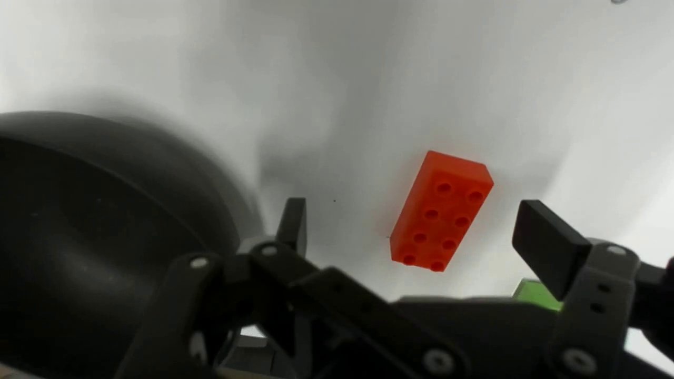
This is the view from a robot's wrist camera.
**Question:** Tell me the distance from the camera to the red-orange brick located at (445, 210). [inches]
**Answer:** 7.6 inches

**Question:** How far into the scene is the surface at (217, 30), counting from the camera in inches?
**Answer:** 6.8 inches

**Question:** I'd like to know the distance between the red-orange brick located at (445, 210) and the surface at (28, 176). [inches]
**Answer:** 8.8 inches

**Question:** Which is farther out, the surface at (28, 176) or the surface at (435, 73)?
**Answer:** the surface at (28, 176)

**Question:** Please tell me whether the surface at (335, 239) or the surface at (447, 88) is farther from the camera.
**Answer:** the surface at (335, 239)

